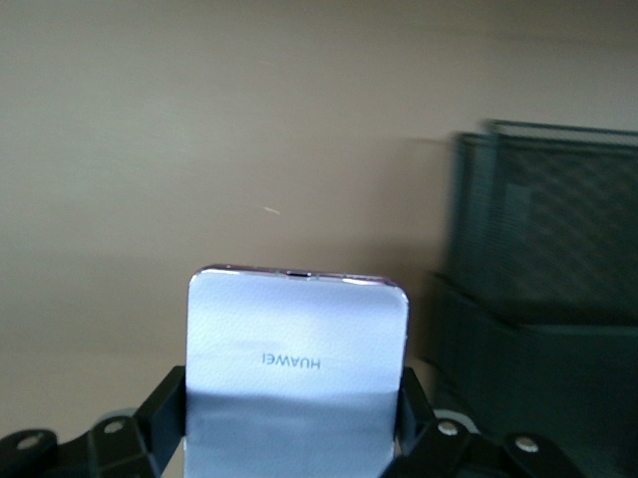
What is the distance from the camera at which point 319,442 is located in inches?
5.20

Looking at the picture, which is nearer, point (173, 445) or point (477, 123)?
point (173, 445)

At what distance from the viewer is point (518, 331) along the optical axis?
24.1 cm

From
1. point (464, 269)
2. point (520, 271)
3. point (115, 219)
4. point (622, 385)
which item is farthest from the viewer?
point (520, 271)

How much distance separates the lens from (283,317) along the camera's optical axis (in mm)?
129

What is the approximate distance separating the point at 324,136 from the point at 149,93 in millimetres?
163

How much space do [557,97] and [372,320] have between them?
1.167ft

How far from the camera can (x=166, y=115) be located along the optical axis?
349mm

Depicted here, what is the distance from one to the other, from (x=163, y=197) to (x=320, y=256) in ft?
0.513

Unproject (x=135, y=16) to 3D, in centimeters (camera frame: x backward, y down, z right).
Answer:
(-33.8, -19.9, -16.5)

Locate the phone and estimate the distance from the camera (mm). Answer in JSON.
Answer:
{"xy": [297, 368], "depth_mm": 130}

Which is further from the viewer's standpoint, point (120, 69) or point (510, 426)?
point (120, 69)

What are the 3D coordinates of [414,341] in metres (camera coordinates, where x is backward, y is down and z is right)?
(-0.386, 0.101, 0.093)

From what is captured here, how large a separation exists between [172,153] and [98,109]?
3.01 inches

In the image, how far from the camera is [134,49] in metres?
0.341

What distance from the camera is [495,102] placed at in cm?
36.2

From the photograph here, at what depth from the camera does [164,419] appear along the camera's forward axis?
0.124 meters

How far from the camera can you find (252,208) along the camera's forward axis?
1.191 feet
